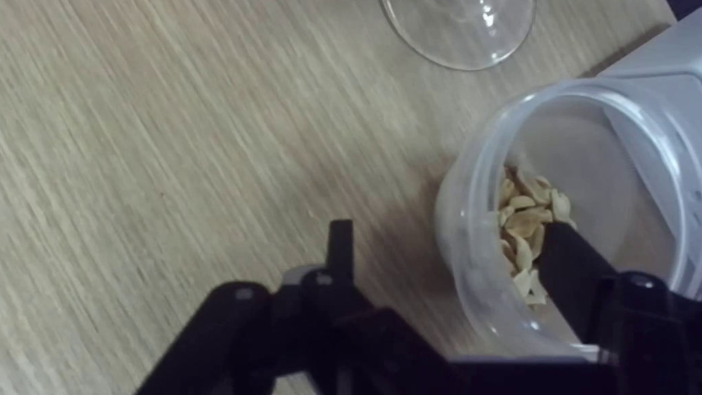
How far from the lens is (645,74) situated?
20.6 cm

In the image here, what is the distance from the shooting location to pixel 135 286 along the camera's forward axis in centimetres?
17.8

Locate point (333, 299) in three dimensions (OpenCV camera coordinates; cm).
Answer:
(-0.4, 2.3, 11.5)

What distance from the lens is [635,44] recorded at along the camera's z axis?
0.25m

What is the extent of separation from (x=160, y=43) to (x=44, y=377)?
0.12m

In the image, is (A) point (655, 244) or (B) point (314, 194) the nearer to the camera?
(B) point (314, 194)

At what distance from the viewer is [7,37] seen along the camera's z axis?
0.17 metres

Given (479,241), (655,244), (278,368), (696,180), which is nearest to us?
(278,368)

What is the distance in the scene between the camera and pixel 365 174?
0.670 feet

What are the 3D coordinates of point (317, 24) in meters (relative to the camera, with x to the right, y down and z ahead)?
(-0.014, -0.071, 0.203)

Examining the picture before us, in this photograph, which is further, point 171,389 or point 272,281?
point 272,281

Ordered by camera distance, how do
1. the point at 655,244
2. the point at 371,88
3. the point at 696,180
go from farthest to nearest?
the point at 655,244, the point at 371,88, the point at 696,180

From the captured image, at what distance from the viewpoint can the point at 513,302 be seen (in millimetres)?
144

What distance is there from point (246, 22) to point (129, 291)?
0.11 meters

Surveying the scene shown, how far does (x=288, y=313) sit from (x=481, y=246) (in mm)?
62

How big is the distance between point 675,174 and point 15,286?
226 millimetres

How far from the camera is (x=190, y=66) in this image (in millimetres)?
188

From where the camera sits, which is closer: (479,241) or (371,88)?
(479,241)

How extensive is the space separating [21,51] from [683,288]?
0.24 m

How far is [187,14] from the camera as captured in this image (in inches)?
7.46

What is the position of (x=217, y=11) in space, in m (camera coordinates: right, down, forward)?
(-0.051, -0.072, 0.193)

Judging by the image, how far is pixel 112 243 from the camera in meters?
0.18

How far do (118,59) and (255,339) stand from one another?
128mm
